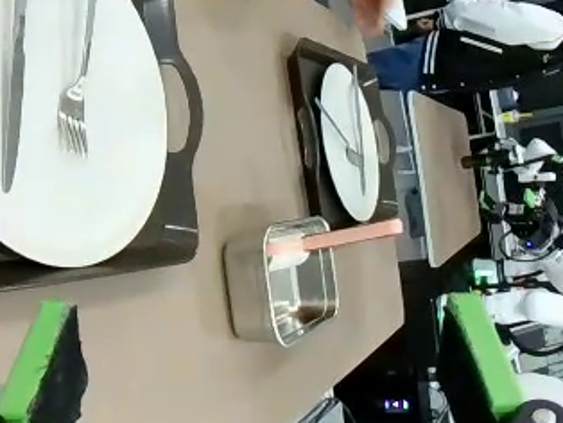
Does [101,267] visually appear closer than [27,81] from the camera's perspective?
No

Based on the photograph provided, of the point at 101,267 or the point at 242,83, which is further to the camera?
the point at 242,83

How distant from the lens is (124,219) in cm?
50.2

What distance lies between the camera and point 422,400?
9.372 feet

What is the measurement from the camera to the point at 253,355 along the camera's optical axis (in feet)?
2.325

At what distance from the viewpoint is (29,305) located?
16.92 inches

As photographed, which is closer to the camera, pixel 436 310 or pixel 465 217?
pixel 436 310

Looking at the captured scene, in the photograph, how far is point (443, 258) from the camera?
7.003ft

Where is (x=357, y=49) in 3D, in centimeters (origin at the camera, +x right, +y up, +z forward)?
(14.8, 30.9, 121.8)

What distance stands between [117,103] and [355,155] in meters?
0.619

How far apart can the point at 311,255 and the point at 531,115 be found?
357.0 centimetres

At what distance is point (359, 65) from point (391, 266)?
15.00 inches

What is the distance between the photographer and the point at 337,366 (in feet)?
3.034

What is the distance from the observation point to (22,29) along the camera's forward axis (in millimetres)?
412

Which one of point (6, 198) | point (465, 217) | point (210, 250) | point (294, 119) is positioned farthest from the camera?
point (465, 217)

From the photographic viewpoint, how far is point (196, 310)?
2.033 ft

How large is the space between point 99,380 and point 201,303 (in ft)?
0.538

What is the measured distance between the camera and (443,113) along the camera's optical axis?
243.7 centimetres

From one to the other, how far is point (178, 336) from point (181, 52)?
0.284m

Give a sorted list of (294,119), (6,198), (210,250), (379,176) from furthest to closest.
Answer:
1. (379,176)
2. (294,119)
3. (210,250)
4. (6,198)

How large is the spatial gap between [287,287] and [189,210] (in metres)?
0.247

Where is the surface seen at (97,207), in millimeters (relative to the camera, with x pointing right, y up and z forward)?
(-139, 2, 480)

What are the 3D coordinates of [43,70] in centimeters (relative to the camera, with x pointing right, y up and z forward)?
(-17.3, 10.0, 44.3)
